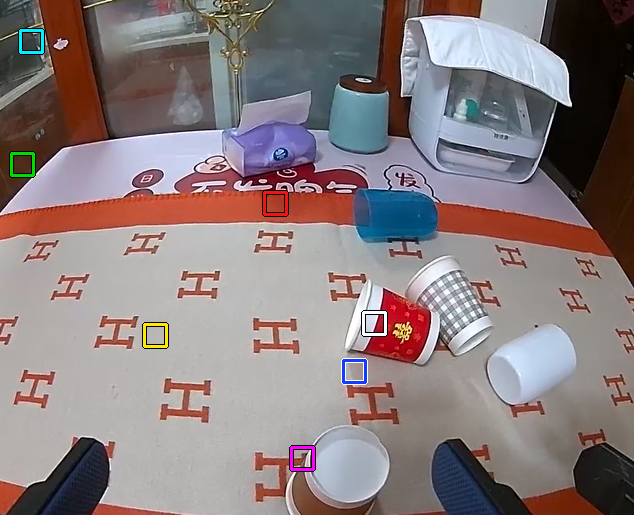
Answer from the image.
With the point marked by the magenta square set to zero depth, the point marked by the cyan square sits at 62 centimetres.
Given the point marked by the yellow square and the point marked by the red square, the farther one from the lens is the point marked by the red square.
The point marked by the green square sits 123 centimetres from the camera.
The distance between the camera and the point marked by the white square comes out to 33 centimetres.
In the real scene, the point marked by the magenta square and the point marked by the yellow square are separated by 20 centimetres, point to point.
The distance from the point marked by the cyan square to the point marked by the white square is 143 centimetres.
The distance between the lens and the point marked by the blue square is 36 centimetres.
